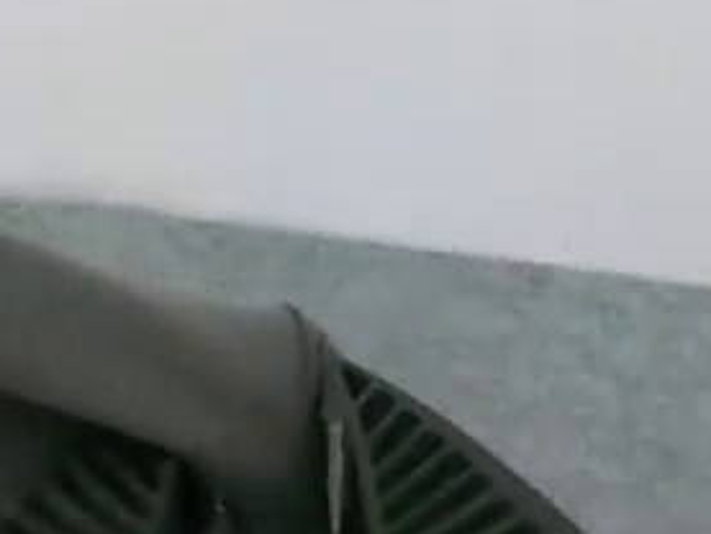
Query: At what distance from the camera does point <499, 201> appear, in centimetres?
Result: 57.8 centimetres
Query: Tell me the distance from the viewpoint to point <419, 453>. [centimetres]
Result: 11.2 centimetres
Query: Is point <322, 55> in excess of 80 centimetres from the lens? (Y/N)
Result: N
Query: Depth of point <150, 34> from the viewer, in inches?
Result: 19.1 inches
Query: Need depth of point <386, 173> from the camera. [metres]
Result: 0.553 metres
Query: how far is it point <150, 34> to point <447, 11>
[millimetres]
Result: 130 millimetres
